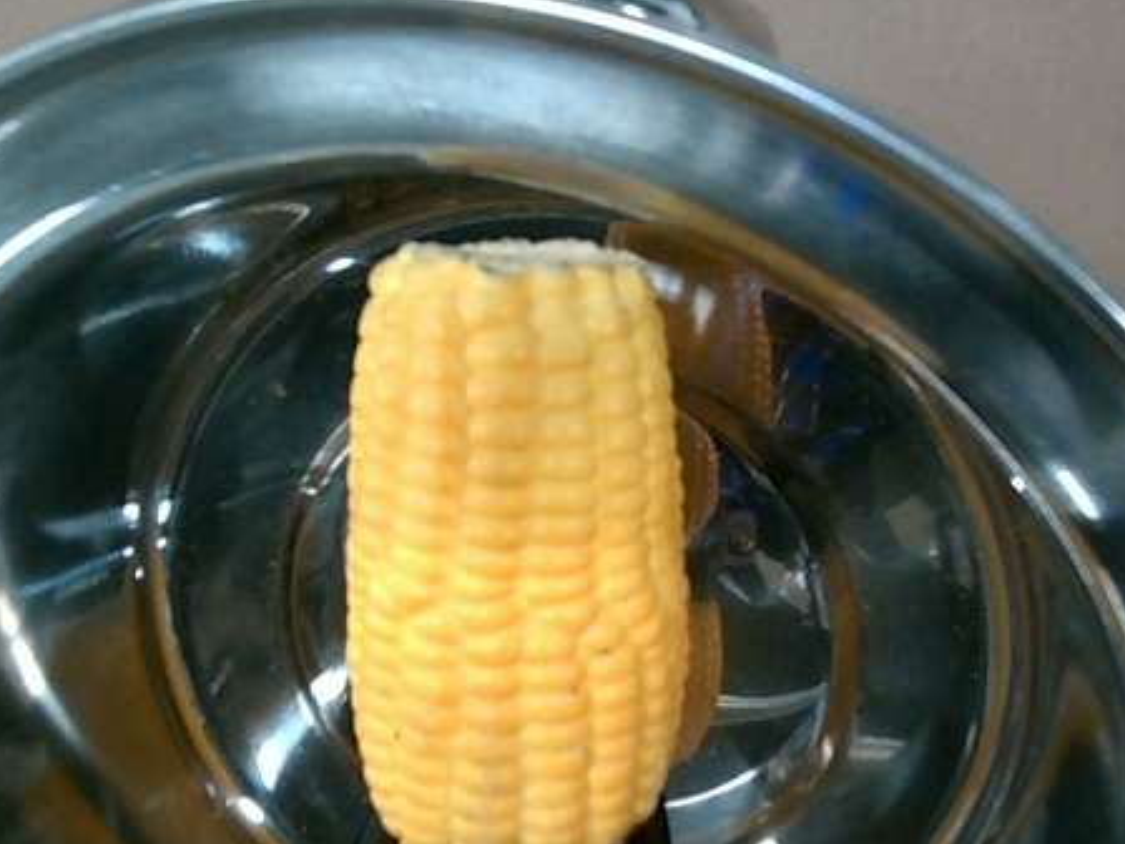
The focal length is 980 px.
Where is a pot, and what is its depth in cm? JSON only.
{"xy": [1043, 704], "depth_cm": 15.9}
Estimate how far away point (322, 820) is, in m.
0.223
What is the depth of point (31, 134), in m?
0.121
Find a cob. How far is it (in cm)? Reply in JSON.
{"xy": [518, 584], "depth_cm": 11.4}
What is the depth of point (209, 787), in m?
0.218
